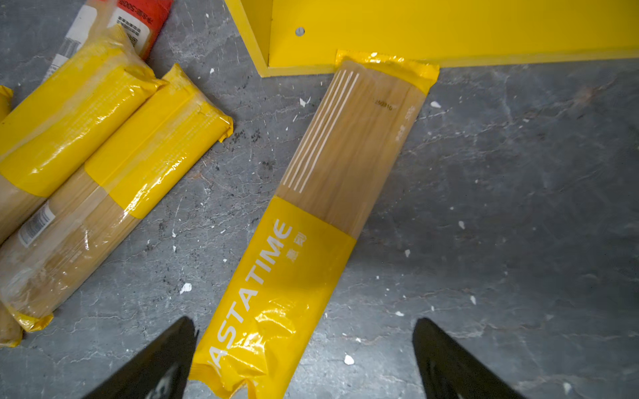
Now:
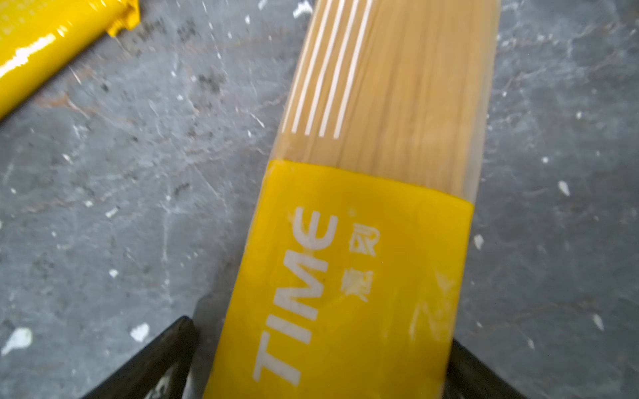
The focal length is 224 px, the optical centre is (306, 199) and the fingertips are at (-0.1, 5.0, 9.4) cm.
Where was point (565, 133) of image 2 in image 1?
[466, 192]
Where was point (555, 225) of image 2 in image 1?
[453, 245]
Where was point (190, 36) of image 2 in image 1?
[257, 139]
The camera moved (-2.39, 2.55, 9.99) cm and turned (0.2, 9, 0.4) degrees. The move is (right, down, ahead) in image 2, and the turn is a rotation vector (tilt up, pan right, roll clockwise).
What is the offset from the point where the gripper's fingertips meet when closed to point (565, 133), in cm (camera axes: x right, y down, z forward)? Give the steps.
In image 1: (466, 192)
Lens distortion: small
With the camera's turn undone = (466, 192) rotated by (-0.2, -9, -0.4) degrees = (418, 192)
Parallax in x = 418 − 565 = -147 px
Pixels from centre = 418 − 306 = 112 px
Depth = (focal length × move right − pixels from centre × move ahead) / parallax = (224 × (-2.39) − 112 × 9.99) / (-147) = (-535.36 − 1118.88) / (-147) = -1654.24 / (-147) = 11.3 cm
Right of the camera ≈ 13.1 cm
Down from the camera ≈ -3.1 cm
From the fingertips = (right, down, depth) − fingertips = (13.1, -3.1, 11.3) − (-0.1, 5.0, 9.4) = (13.2, -8.1, 1.9) cm
Is that point where the fingertips would close? no
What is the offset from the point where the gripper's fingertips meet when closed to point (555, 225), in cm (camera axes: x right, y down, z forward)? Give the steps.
In image 1: (453, 245)
Lens distortion: small
With the camera's turn undone = (453, 245) rotated by (-0.2, -9, -0.4) degrees = (407, 241)
Parallax in x = 407 − 555 = -148 px
Pixels from centre = 407 − 306 = 101 px
Depth = (focal length × move right − pixels from centre × move ahead) / parallax = (224 × (-2.39) − 101 × 9.99) / (-148) = (-535.36 − 1008.99) / (-148) = -1544.35 / (-148) = 10.4 cm
Right of the camera = (x − centre x) × depth / focal length = (555 − 306) × 10.4 / 224 = 11.6 cm
Down from the camera = (y − centre y) × depth / focal length = (225 − 199) × 10.4 / 224 = 1.2 cm
From the fingertips = (right, down, depth) − fingertips = (11.6, 1.2, 10.4) − (-0.1, 5.0, 9.4) = (11.7, -3.8, 1.0) cm
Is that point where the fingertips would close? no
